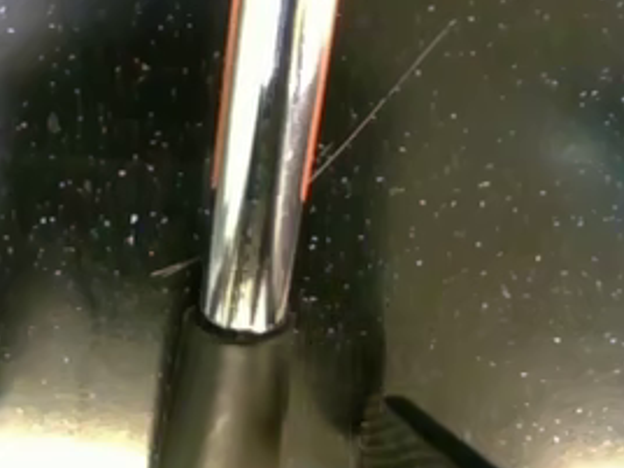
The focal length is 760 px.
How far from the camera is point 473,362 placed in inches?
4.09

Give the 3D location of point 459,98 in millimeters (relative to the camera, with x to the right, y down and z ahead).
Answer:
(16, -15, 89)

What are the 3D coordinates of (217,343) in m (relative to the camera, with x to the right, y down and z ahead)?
(-0.011, 0.012, 0.087)

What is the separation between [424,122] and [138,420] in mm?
52

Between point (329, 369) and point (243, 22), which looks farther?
point (329, 369)

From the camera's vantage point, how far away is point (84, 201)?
3.38 inches

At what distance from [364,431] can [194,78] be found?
5.1 centimetres

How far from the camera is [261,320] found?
0.088 m

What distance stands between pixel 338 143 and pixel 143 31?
0.084ft

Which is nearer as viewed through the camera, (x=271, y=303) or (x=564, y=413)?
(x=271, y=303)

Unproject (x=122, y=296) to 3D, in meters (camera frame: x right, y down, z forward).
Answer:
(-0.023, 0.008, 0.092)

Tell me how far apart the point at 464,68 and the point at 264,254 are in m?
0.030

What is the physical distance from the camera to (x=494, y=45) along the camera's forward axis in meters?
0.087

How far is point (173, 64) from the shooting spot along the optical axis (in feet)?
0.267

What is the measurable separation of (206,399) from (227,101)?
0.034 metres

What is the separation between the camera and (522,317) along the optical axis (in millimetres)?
103

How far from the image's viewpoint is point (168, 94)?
0.271ft

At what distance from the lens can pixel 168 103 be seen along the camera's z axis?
0.272 feet

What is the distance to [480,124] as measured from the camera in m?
0.091
